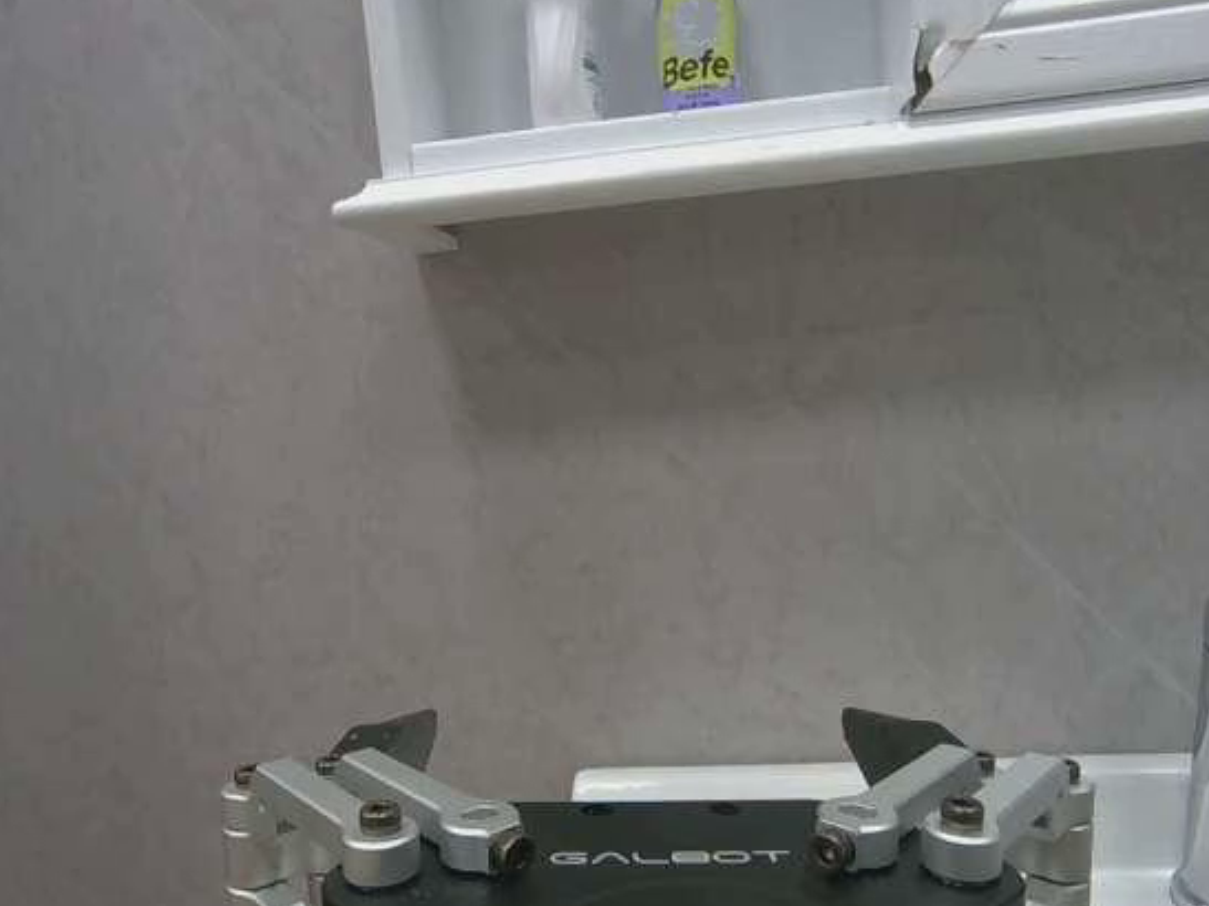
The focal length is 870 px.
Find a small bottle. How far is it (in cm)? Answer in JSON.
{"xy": [697, 23], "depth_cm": 46.2}
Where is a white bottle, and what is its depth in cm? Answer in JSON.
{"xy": [564, 74], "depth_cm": 47.3}
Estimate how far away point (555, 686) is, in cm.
61.5
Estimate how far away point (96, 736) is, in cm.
67.3
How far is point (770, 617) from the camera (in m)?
0.585
